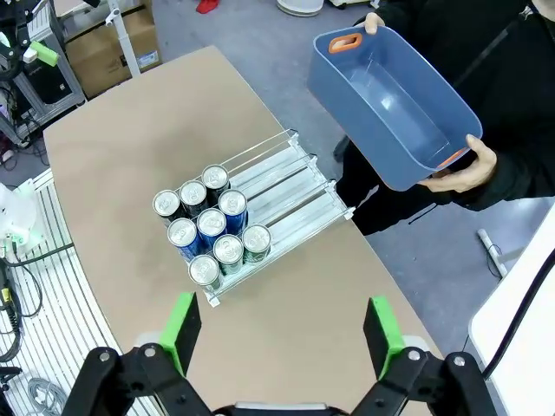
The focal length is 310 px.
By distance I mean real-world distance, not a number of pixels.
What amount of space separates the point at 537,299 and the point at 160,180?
115.2cm

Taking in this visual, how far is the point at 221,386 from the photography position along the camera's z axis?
57.1 cm

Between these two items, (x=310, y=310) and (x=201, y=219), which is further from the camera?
(x=310, y=310)

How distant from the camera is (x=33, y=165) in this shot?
1.561m

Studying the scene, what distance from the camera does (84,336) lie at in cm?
68.0

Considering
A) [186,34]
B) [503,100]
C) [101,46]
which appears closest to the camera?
[503,100]

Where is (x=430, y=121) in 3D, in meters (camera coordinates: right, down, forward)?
(0.287, -0.178, 0.513)

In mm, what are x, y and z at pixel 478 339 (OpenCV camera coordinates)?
(532, 321, 655)

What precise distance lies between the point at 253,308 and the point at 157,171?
39.3cm

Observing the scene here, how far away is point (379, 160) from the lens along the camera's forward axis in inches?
17.84

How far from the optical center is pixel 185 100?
30.86 inches

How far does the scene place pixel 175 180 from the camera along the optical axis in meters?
0.707

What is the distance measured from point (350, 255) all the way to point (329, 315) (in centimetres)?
14.3

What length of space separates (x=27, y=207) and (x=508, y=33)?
48.15 inches

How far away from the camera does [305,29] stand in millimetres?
2148

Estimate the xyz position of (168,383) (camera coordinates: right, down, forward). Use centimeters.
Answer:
(-3.2, 4.9, 7.9)

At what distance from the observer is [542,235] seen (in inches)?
30.72

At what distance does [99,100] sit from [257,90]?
51.42 inches

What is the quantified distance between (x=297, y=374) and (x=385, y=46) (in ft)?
2.235

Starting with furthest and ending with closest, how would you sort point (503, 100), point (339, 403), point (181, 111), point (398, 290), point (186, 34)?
point (186, 34), point (181, 111), point (398, 290), point (339, 403), point (503, 100)

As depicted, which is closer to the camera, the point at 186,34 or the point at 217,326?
the point at 217,326

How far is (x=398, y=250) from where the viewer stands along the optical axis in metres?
1.704

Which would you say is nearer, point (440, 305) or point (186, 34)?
point (440, 305)
